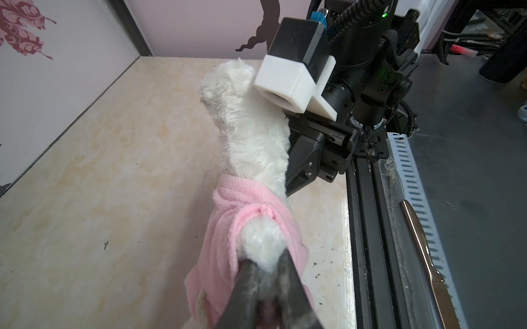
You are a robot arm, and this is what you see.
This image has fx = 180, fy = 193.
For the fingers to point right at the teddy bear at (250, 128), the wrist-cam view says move up.
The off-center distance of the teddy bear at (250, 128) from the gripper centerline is one centimetre left.
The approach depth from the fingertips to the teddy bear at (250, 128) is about seven centimetres.
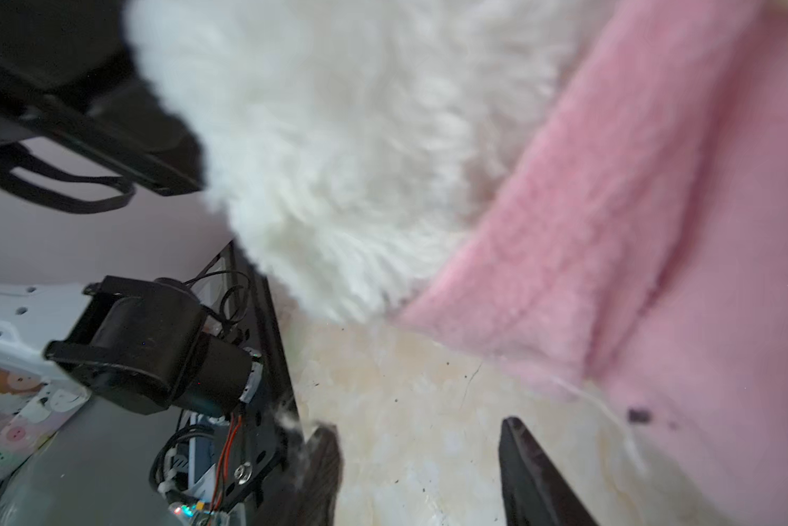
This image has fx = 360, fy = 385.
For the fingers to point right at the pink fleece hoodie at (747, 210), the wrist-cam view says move up.
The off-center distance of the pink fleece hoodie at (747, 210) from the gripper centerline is five centimetres right.
